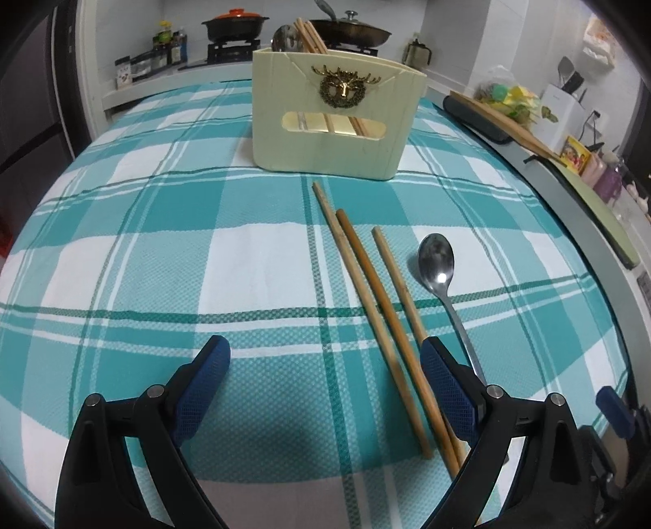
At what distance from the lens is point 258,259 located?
169 mm

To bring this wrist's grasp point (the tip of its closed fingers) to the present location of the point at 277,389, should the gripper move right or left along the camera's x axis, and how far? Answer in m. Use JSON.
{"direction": "left", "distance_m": 0.024}

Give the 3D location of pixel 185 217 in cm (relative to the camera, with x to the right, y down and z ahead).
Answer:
(-11.6, -4.4, 18.7)

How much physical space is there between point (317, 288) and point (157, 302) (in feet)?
0.355

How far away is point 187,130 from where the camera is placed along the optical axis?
0.975 ft

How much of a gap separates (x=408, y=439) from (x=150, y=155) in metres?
0.394

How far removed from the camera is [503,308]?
0.169m

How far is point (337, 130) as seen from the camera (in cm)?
20.9

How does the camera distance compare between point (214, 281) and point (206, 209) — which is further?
point (206, 209)

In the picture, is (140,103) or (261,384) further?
(140,103)

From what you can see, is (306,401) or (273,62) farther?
(273,62)

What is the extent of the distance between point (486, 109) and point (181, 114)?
0.684 metres

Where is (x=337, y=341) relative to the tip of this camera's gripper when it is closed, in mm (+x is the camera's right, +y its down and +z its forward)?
(8, 7, 10)

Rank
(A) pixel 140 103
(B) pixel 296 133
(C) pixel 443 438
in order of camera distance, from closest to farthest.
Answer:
(C) pixel 443 438, (B) pixel 296 133, (A) pixel 140 103

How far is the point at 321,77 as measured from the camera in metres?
0.163

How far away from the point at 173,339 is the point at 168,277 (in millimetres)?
48

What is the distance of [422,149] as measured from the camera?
32.7 cm

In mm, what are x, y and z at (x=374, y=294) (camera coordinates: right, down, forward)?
(34, 17, 162)

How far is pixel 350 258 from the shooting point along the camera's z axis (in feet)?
0.578

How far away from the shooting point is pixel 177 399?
6.5 centimetres

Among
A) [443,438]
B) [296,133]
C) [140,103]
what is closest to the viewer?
[443,438]

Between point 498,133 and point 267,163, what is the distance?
481mm

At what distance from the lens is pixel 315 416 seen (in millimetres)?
112

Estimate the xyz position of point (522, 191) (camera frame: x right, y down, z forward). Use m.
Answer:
(0.353, -0.139, 0.326)

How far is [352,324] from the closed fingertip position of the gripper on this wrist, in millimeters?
26

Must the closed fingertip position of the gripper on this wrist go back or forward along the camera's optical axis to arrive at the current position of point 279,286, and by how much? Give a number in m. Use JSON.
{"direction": "forward", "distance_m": 0.027}

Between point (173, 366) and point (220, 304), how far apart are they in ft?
0.160
